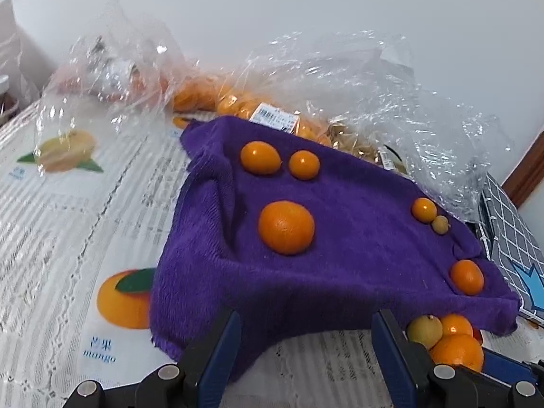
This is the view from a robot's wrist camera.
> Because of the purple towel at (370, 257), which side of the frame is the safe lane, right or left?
left
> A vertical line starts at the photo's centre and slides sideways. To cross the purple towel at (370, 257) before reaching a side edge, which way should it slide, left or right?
right
